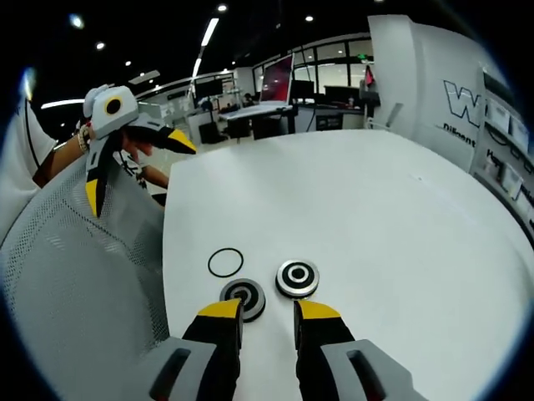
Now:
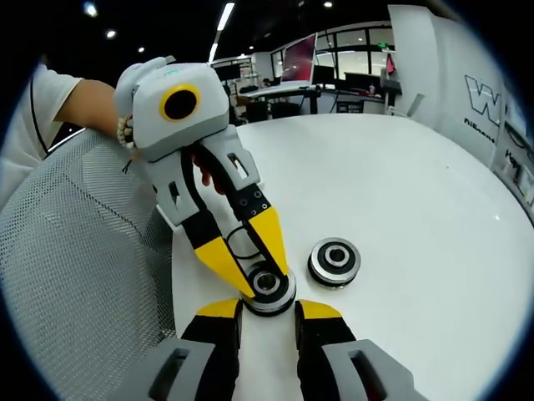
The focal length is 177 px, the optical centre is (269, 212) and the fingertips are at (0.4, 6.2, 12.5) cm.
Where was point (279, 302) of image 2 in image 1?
[250, 312]
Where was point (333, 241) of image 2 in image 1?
[296, 261]
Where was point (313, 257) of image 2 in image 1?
[278, 275]
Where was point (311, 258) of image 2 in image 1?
[277, 276]
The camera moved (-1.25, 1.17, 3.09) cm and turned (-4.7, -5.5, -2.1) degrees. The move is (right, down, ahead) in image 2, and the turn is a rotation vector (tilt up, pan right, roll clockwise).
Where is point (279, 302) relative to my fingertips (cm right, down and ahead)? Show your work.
Match in image 1: (250, 312)
Lens distortion: too large to triangulate
Depth ≈ 11.1 cm
Right of the camera ≈ 0.7 cm
Down from the camera ≈ 6.2 cm
Offset = (right, down, depth) − fingertips = (0.7, 6.2, 11.1) − (0.4, 6.2, 12.5) = (0.3, 0.0, -1.4) cm
Would the fingertips close on that exact spot? yes
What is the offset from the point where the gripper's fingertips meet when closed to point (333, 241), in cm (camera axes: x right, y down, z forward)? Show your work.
Match in image 1: (296, 261)
Lens distortion: too large to triangulate
Depth ≈ 14.3 cm
Right of the camera ≈ 5.5 cm
Down from the camera ≈ 2.4 cm
Offset = (right, down, depth) − fingertips = (5.5, 2.4, 14.3) − (0.4, 6.2, 12.5) = (5.1, -3.8, 1.8) cm
Would the fingertips close on that exact spot? no
